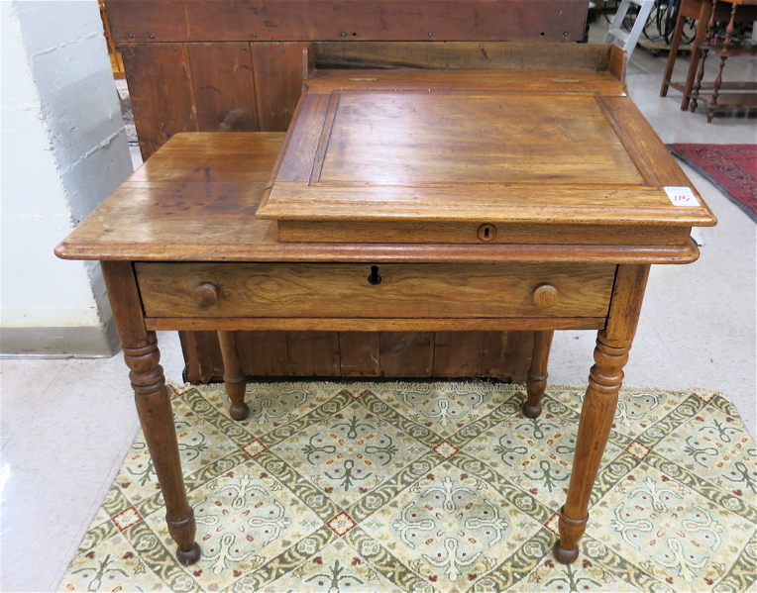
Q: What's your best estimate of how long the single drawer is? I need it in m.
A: Roughly 0.79 m at its longest.
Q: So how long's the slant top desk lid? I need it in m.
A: It's 0.67 m long.
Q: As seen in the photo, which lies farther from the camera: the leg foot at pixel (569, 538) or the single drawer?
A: The leg foot, I'd say.
